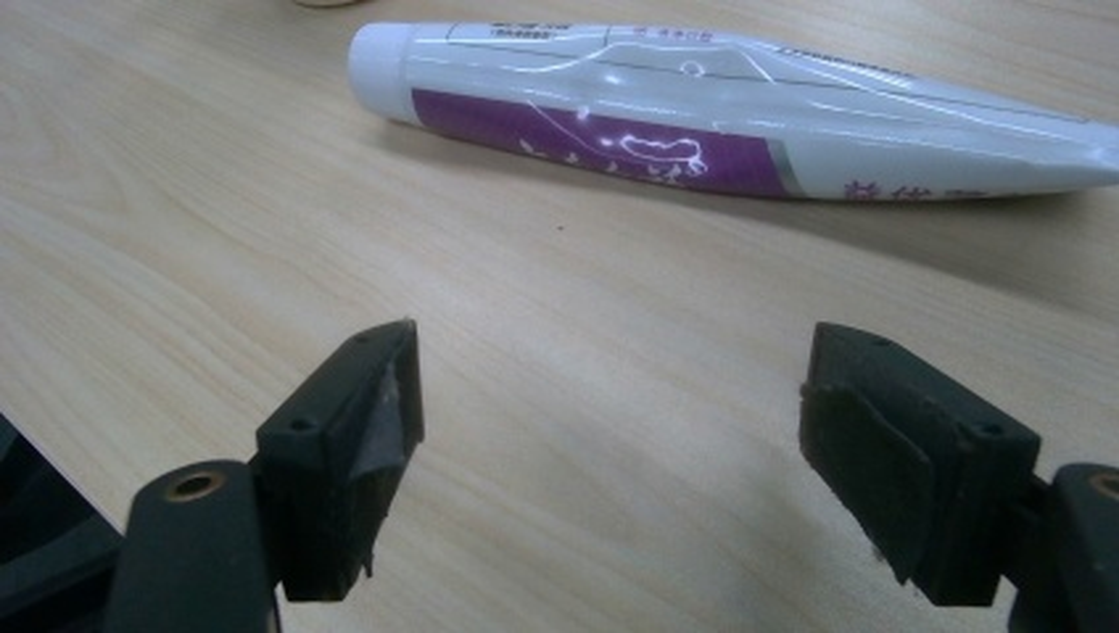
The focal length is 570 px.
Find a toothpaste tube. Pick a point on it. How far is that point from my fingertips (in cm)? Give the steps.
Where the fingertips would meet: at (603, 360), depth ~ 11.2 cm
Toothpaste tube: at (713, 125), depth ~ 14.0 cm
Ahead = object depth - fingertip depth = 14.0 - 11.2 = 2.8 cm
Right of the fingertips ~ 2.9 cm
Down from the fingertips ~ -5.6 cm
Distance = sqrt(ahead**2 + right**2 + down**2) = sqrt(2.8**2 + 2.9**2 + (-5.6)**2) = 6.9 cm
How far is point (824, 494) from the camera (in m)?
0.118
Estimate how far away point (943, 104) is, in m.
0.123
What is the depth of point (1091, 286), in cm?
12.8
